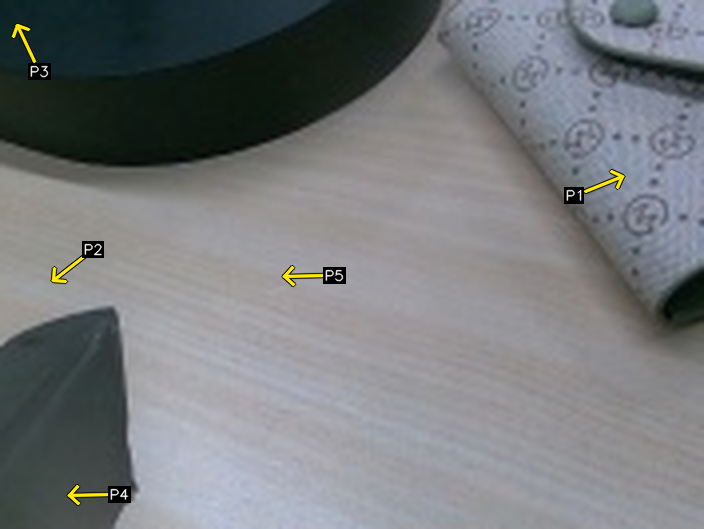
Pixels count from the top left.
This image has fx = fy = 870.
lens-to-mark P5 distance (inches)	7.7
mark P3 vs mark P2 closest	mark P2
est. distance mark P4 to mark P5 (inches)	4.6
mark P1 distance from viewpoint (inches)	6.8
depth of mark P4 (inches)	3.2
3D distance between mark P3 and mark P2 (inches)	4.6
